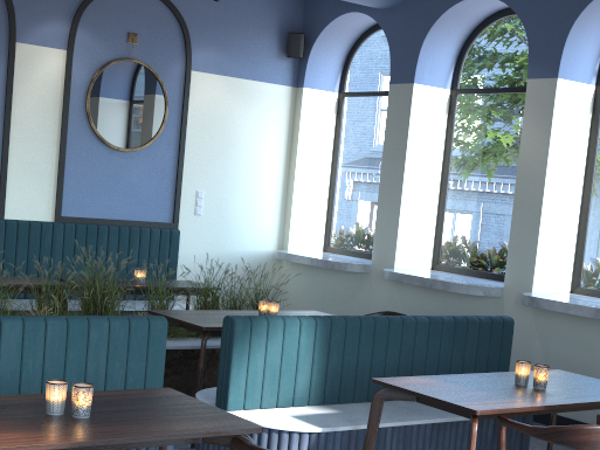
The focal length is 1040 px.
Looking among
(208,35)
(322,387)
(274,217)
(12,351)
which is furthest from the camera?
(274,217)

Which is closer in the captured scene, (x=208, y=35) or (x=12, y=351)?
(x=12, y=351)

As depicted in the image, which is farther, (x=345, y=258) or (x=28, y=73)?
(x=345, y=258)

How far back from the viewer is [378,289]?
9.69m

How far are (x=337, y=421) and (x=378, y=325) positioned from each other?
77cm

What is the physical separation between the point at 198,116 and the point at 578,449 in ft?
21.3

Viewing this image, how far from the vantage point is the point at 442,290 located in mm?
9046

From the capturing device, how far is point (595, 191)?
27.8 feet

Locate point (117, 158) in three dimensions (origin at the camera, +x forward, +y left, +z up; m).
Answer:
(9.63, 1.70, 0.62)

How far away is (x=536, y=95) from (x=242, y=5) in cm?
332

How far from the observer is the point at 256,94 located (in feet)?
34.6

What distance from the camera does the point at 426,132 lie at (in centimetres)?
963

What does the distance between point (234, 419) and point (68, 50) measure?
19.8 feet

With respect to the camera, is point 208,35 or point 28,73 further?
point 208,35

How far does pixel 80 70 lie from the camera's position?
9.33 metres

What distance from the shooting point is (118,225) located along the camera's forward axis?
966 centimetres

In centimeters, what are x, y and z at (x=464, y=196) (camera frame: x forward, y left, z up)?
(958, -150, 25)

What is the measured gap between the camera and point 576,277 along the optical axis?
8.55 m

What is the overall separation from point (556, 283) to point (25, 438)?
233 inches

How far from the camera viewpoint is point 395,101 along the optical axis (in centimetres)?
965

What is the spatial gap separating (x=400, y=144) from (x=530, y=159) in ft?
4.95

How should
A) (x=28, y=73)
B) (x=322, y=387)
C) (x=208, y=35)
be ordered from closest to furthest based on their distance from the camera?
1. (x=322, y=387)
2. (x=28, y=73)
3. (x=208, y=35)

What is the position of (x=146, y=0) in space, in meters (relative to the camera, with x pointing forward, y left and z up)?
(9.69, 1.42, 2.08)
